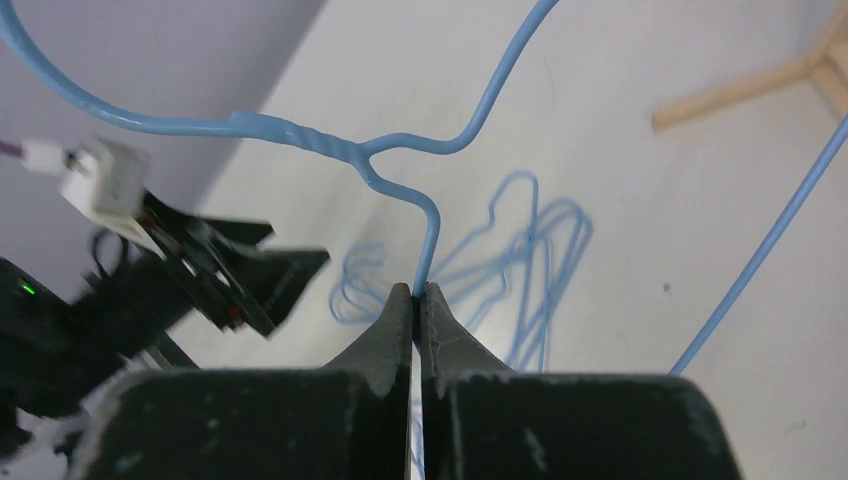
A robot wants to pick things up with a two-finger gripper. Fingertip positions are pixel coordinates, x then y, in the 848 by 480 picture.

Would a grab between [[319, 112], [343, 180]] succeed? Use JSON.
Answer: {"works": true}

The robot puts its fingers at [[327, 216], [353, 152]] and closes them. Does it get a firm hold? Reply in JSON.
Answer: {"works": false, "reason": "misses"}

